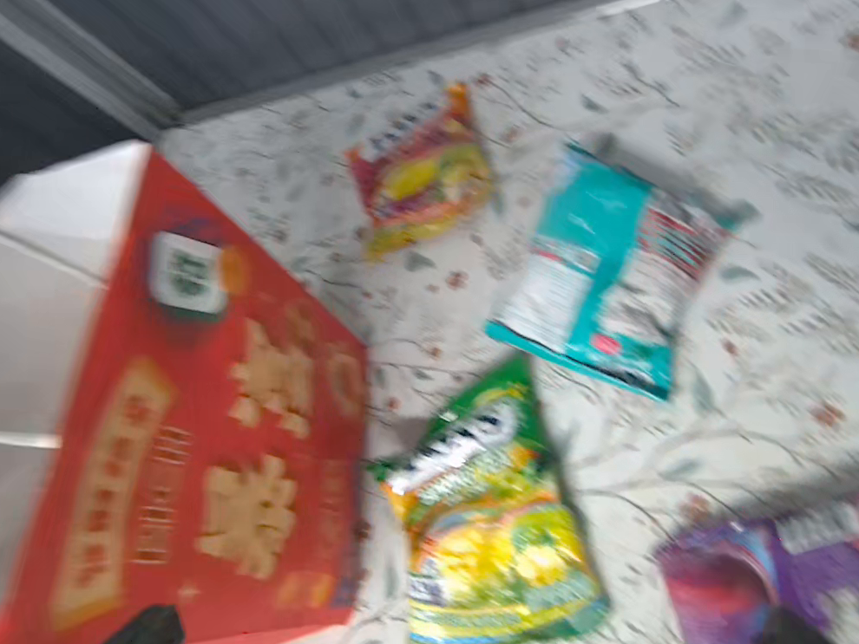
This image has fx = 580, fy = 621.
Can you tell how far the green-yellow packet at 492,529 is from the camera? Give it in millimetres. 373 millimetres
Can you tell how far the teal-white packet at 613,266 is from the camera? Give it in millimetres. 396 millimetres
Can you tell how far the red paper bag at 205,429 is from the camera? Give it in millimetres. 296 millimetres
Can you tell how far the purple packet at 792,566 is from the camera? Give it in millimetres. 287 millimetres
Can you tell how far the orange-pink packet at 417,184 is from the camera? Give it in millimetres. 499 millimetres
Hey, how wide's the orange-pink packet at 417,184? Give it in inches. 4.7 inches
